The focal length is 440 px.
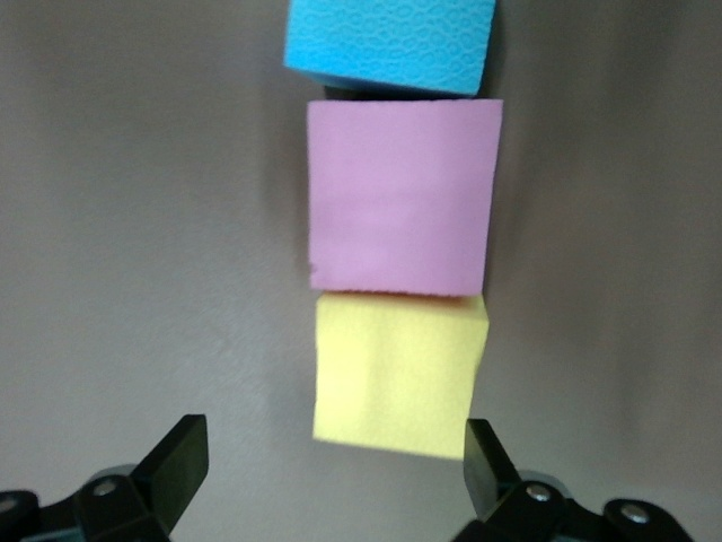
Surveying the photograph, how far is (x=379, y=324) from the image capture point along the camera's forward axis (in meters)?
0.158

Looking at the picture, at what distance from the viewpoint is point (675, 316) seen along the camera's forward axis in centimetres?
22.1

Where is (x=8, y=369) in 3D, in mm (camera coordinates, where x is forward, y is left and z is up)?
(230, 189, -50)

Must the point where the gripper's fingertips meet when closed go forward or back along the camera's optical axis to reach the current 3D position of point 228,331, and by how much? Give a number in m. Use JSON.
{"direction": "forward", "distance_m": 0.059}

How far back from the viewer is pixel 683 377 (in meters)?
0.233

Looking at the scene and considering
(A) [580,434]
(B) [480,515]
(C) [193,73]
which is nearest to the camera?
(B) [480,515]

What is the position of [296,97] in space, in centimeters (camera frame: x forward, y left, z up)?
(18.7, 2.9, 7.6)

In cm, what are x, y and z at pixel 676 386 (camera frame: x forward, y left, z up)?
(23.5, -16.9, -6.0)

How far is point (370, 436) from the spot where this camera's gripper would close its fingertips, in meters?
0.014

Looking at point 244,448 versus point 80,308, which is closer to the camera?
point 80,308

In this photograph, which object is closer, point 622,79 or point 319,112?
point 319,112

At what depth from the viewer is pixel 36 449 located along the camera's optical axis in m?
0.247

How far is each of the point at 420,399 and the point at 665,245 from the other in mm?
145

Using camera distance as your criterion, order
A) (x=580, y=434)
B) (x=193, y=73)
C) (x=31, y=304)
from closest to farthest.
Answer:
(x=193, y=73) < (x=31, y=304) < (x=580, y=434)

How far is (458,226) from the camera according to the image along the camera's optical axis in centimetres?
14.2

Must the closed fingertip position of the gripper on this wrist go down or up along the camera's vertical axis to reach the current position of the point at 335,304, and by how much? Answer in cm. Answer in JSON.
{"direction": "up", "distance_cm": 5.2}

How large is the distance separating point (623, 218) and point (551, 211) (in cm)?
3.5

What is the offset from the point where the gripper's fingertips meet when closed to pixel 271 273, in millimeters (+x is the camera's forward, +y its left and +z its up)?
(49, 35, 63)

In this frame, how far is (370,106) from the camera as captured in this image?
134 millimetres

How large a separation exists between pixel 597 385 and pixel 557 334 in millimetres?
40

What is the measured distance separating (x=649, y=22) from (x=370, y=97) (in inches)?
4.64

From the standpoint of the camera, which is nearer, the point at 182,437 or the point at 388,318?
the point at 182,437

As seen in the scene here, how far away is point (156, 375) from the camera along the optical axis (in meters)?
0.232

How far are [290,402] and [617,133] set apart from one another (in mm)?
207

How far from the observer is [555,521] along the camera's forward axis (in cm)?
9.5

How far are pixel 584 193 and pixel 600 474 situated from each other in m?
0.170

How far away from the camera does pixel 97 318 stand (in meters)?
0.220
